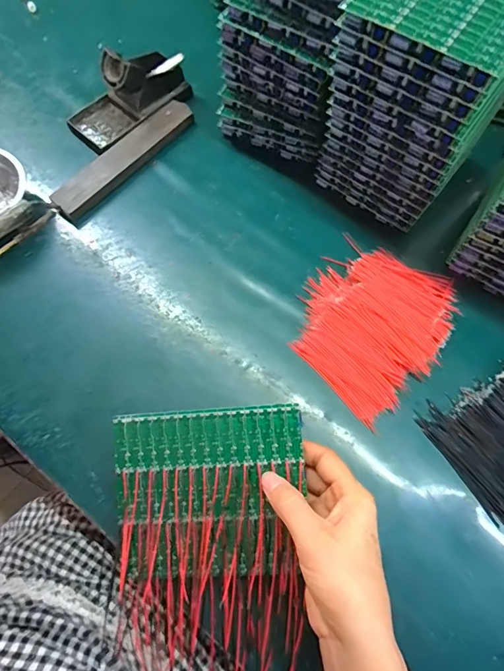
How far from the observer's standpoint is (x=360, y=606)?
233 millimetres

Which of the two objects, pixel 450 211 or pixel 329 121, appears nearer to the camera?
pixel 329 121

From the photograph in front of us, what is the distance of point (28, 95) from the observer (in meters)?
0.517

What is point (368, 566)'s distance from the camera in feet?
0.813

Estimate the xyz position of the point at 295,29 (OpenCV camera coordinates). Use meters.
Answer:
(0.039, -0.276, 0.360)

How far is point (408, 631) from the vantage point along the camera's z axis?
31.1 centimetres

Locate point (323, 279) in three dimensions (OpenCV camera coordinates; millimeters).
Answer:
(77, -60, 426)

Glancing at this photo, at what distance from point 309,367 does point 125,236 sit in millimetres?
250

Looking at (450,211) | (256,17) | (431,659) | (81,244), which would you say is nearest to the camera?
(431,659)

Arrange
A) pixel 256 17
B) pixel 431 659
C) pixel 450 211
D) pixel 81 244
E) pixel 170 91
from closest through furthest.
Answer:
1. pixel 431 659
2. pixel 256 17
3. pixel 81 244
4. pixel 170 91
5. pixel 450 211

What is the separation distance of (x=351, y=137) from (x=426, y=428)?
285 millimetres

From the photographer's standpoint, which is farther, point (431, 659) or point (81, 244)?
point (81, 244)

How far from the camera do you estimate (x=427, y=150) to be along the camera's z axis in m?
0.347

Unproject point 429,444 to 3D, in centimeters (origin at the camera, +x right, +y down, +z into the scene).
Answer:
(16.0, 9.8, 35.9)

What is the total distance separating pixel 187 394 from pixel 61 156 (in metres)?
0.344

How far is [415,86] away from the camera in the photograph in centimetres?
31.1

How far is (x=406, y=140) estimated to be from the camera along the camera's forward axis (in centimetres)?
35.2

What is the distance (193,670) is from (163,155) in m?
0.527

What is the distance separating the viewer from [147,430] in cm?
32.0

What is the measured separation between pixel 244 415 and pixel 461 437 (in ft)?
0.656

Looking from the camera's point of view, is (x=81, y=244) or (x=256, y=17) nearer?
(x=256, y=17)

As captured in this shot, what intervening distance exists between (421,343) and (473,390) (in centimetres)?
6.5

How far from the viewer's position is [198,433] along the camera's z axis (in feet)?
1.036
